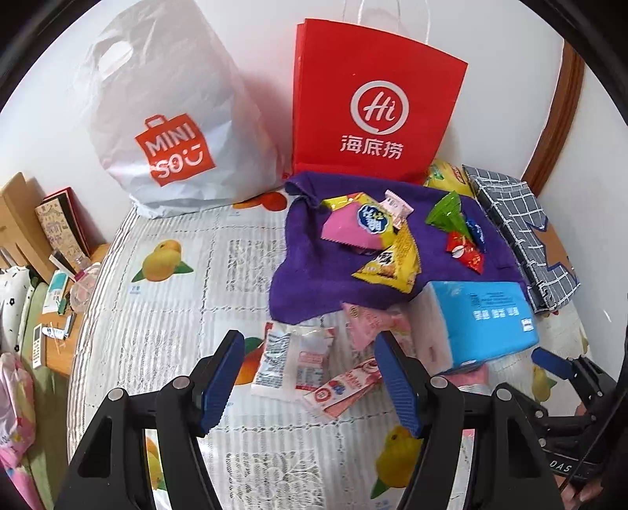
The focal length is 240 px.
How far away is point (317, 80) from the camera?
0.23 meters

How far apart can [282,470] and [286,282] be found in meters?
0.17

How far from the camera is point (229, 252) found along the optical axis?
282mm

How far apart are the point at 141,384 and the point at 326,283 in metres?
0.21

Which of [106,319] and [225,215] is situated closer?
[106,319]

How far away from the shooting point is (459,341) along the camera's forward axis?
0.17 meters

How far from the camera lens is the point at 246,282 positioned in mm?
259

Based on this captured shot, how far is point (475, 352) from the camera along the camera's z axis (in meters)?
0.17

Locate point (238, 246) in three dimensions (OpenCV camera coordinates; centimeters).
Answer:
(-8.7, -3.2, 28.9)

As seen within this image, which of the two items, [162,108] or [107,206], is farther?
[107,206]

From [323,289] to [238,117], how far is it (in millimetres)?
217

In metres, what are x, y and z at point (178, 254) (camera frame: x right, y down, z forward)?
(-0.164, -0.023, 0.273)

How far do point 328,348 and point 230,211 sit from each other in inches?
9.26

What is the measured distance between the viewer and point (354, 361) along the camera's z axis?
0.711ft

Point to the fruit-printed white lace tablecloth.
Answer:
(164,315)

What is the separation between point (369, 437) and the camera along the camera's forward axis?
171mm

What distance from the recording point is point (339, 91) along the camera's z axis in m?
0.24

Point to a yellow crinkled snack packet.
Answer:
(392, 262)

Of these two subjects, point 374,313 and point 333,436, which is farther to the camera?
point 374,313
